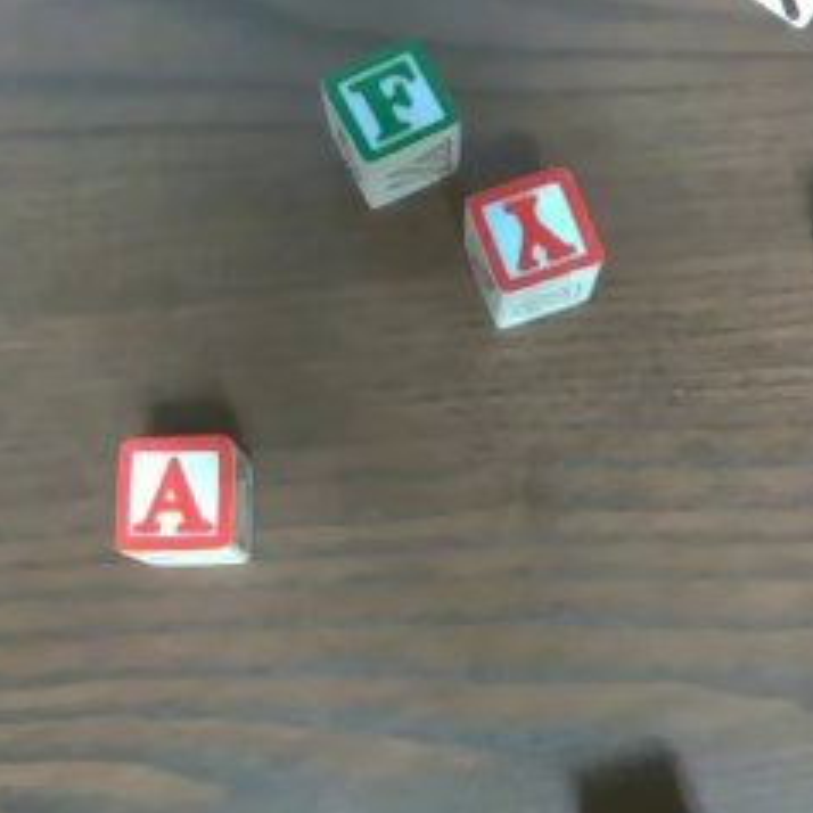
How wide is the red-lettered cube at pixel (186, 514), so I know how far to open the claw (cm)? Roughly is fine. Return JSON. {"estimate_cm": 3}
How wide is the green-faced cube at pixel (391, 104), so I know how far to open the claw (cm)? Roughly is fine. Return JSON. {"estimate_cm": 3}
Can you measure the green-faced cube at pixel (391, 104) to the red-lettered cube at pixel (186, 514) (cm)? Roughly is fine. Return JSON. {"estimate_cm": 13}
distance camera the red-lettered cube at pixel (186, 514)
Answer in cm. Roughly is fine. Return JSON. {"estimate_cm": 28}
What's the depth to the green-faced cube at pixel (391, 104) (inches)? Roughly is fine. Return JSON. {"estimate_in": 12}
